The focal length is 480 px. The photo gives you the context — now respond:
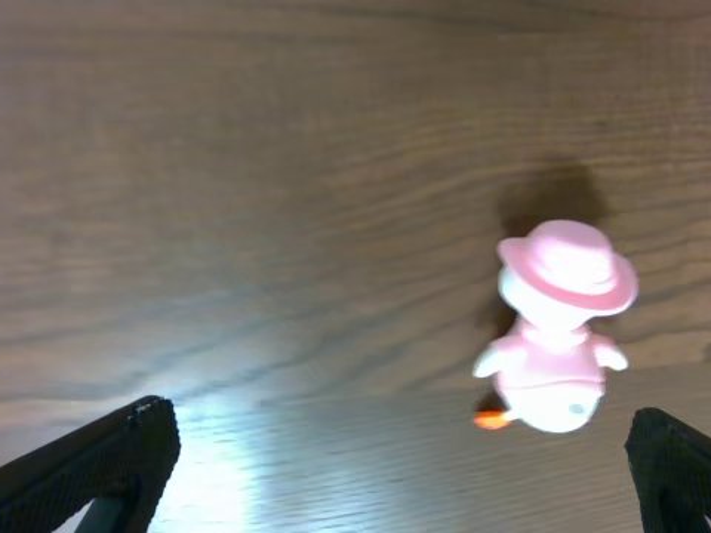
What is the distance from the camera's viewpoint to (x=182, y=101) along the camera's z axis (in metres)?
0.250

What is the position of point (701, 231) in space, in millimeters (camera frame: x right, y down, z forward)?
(199, -20, 258)

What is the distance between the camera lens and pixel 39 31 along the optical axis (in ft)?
0.808

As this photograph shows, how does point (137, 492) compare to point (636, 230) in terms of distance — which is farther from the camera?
point (636, 230)

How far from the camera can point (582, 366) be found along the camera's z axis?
0.224 m

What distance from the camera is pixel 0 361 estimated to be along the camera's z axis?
0.267m

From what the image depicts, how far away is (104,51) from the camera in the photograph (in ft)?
0.812

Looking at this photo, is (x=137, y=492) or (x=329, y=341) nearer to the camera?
(x=137, y=492)

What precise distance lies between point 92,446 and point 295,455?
20.9cm

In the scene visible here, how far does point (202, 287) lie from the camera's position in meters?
0.262

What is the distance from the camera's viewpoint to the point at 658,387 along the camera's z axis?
27.0 cm

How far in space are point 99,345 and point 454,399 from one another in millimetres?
194

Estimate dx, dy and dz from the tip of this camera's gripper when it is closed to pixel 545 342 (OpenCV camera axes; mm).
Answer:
(86, 3, 135)

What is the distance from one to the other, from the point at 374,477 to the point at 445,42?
243mm

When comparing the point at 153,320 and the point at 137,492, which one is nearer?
the point at 137,492

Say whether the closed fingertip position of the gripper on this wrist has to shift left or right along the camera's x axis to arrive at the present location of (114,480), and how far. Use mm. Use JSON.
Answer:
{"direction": "left", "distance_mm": 47}

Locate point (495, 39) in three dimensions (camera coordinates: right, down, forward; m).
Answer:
(0.074, -0.120, 0.246)

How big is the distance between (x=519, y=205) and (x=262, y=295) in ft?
0.483

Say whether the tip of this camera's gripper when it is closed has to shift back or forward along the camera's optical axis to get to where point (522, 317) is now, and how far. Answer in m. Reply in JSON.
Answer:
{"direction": "forward", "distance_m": 0.148}

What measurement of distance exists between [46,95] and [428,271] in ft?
0.695

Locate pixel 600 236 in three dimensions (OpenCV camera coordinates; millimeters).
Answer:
(116, -14, 218)

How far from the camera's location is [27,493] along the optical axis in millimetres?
66

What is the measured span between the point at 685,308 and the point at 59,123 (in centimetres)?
35.3

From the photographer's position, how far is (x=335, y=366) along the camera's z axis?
0.268m

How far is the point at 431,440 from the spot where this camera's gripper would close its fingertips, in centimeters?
19.3
